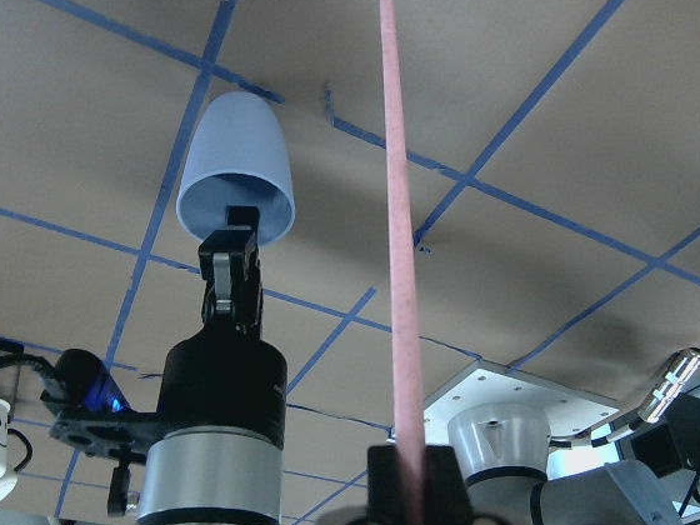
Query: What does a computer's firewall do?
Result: A firewall monitors network traffic and blocks connections that its rules don't allow.
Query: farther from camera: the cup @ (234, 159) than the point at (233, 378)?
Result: yes
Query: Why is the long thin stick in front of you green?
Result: It's pink, not green.
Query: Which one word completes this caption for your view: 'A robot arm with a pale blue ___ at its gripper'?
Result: Cup
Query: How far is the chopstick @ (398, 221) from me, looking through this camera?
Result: 20.1cm
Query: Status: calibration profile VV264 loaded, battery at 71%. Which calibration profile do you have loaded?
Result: The loaded calibration profile is VV264.
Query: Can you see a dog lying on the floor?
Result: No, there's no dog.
